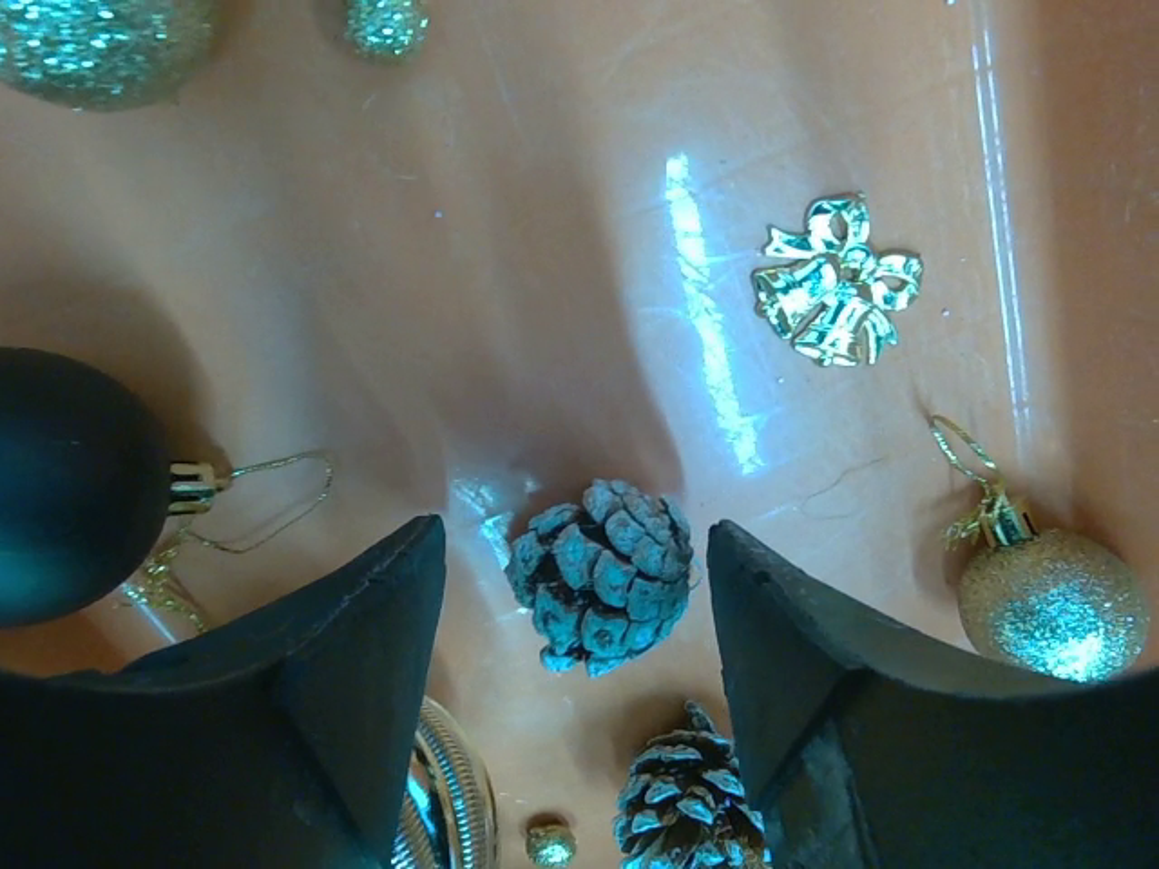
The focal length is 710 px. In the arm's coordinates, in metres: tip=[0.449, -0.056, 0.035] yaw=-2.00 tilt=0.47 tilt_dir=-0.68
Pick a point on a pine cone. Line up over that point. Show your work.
Pine cone: at (602, 569)
Spot straight below the gripper: (573, 532)
Error right in the picture ≈ 0.004 m
Error up in the picture ≈ 0.002 m
Picture right, in the arm's axes = (cos(yaw), sin(yaw)) = (cos(-2.00), sin(-2.00)) = (-0.416, -0.909)
Picture up, in the arm's axes = (-sin(yaw), cos(yaw)) = (0.909, -0.416)
Move = error right * picture right + error up * picture up = 0.004 * (-0.416, -0.909) + 0.002 * (0.909, -0.416) = (0.000, -0.004) m
Target = tip + move = (0.449, -0.056) + (0.000, -0.004) = (0.449, -0.060) m
Distance to move = sqrt(0.000^2 + (-0.004)^2) = 0.004 m
Lined up before the move (within 0.02 m)? 0.004 < 0.02, so yes
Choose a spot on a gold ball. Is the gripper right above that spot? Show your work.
Gold ball: at (1047, 605)
Spot straight below the gripper: (573, 532)
Error right in the picture ≈ 0.108 m
Error up in the picture ≈ -0.019 m
Picture right, in the arm's axes = (cos(yaw), sin(yaw)) = (cos(-2.00), sin(-2.00)) = (-0.416, -0.909)
Picture up, in the arm's axes = (-sin(yaw), cos(yaw)) = (0.909, -0.416)
Move = error right * picture right + error up * picture up = 0.108 * (-0.416, -0.909) + (-0.019) * (0.909, -0.416) = (-0.062, -0.090) m
Target = tip + move = (0.449, -0.056) + (-0.062, -0.090) = (0.387, -0.146) m
Distance to move = sqrt((-0.062)^2 + (-0.090)^2) = 0.109 m
Lined up (within 0.02 m)? 0.109 >= 0.02, so no
